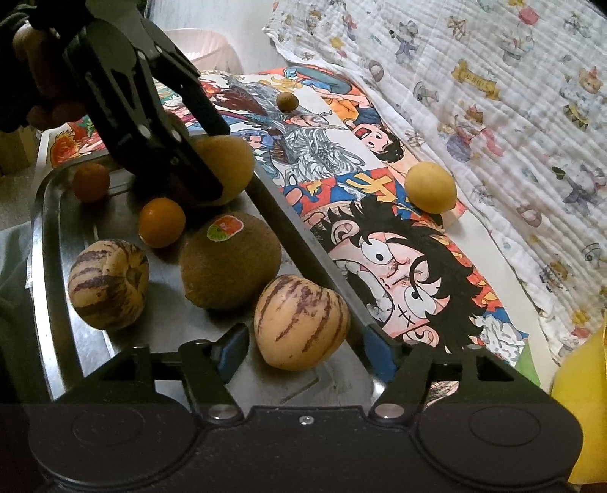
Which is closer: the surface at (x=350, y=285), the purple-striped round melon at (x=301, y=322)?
the purple-striped round melon at (x=301, y=322)
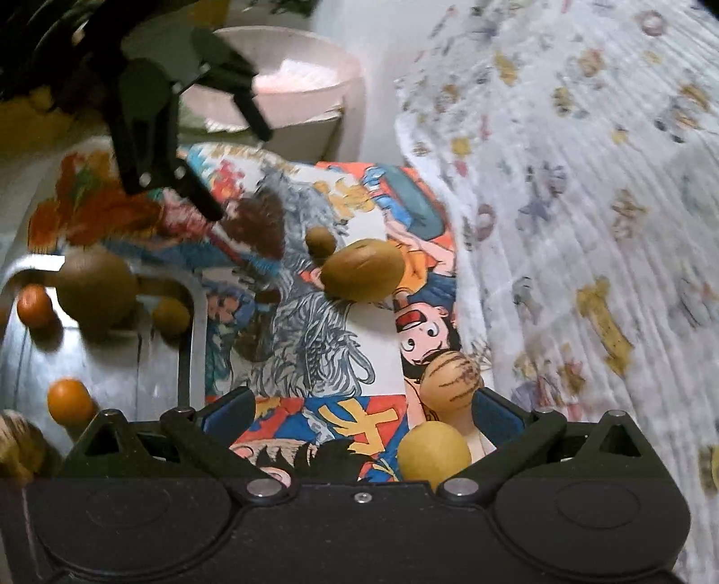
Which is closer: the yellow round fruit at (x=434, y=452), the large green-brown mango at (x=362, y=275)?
the yellow round fruit
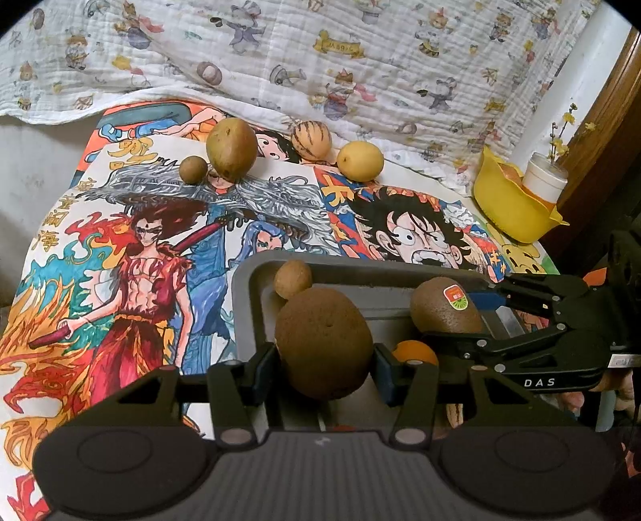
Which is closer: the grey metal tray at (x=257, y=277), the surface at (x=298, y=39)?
the grey metal tray at (x=257, y=277)
